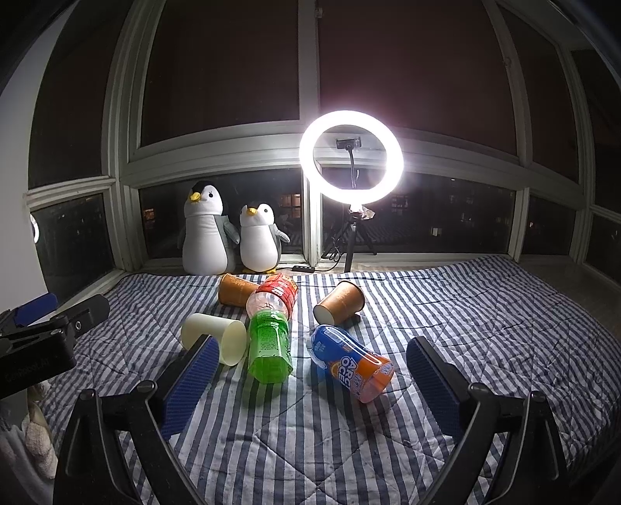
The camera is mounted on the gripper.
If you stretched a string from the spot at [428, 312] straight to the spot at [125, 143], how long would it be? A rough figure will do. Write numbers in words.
One hundred ten centimetres.

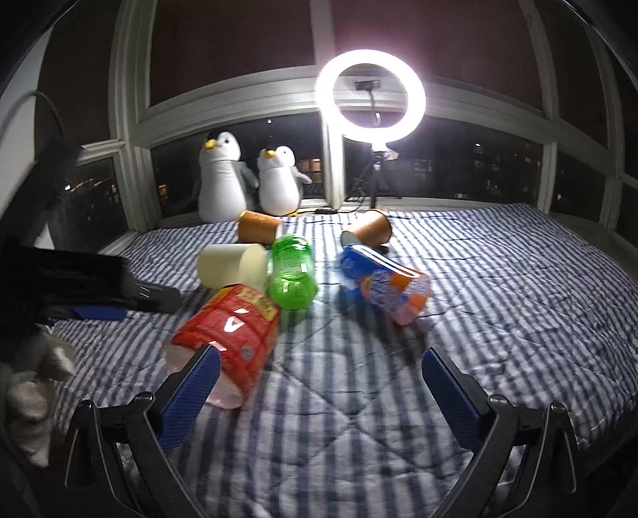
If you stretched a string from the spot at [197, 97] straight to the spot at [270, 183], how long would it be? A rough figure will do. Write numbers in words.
Forty centimetres.

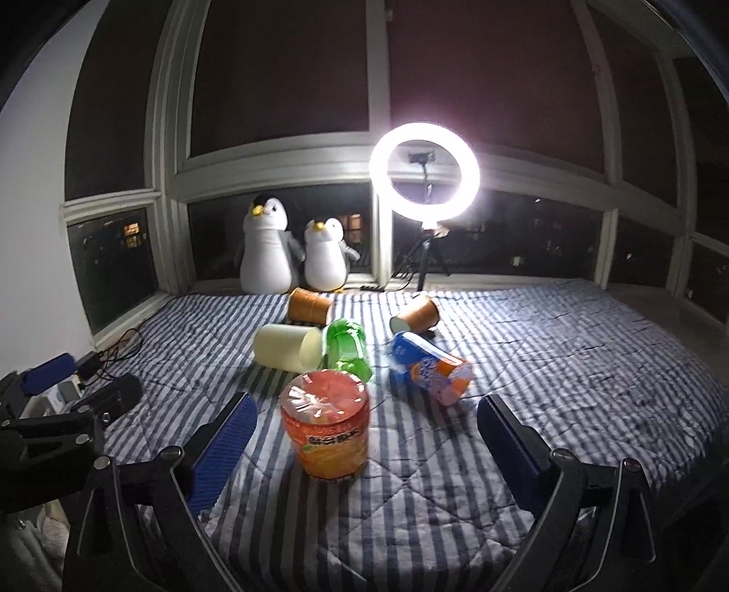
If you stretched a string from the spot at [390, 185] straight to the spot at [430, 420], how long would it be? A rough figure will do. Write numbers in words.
Fifty-eight centimetres.

